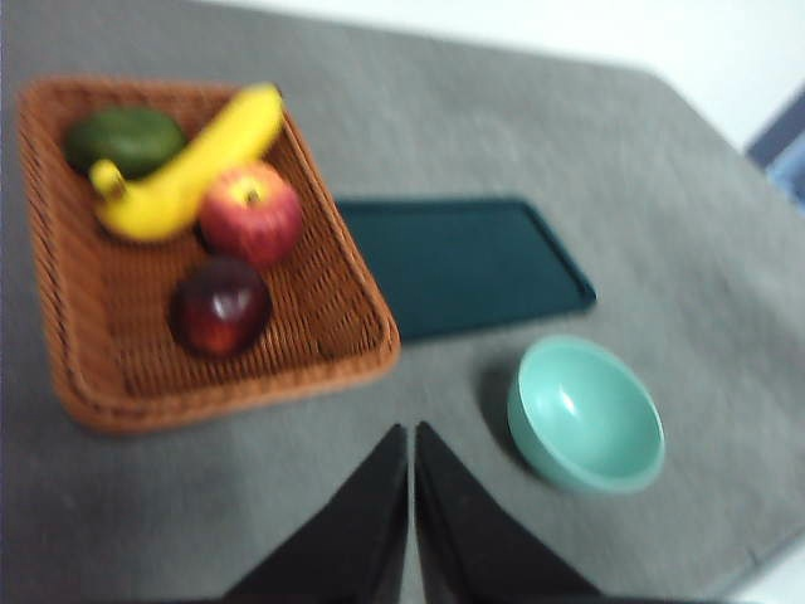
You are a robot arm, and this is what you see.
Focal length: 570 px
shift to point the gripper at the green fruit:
left: 0.20 m, then up: 0.04 m
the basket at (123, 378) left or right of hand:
left
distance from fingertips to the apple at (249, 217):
0.30 m
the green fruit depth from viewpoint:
0.41 m
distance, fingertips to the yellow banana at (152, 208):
0.32 m
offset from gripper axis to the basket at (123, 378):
left: 0.18 m, then down: 0.10 m
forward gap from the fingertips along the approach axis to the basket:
0.21 m
